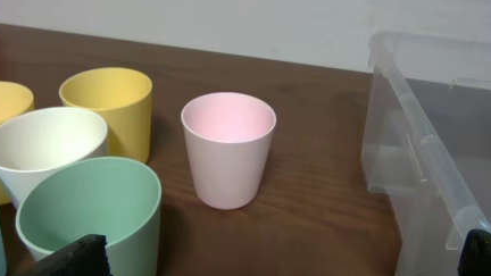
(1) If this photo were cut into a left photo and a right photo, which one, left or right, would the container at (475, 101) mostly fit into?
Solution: right
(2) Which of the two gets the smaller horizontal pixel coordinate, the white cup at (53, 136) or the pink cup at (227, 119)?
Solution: the white cup
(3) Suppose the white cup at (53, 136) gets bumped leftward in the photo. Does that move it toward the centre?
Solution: no
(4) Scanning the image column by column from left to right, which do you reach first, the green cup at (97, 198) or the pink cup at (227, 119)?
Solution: the green cup
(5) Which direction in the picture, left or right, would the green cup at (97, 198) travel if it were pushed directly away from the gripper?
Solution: left
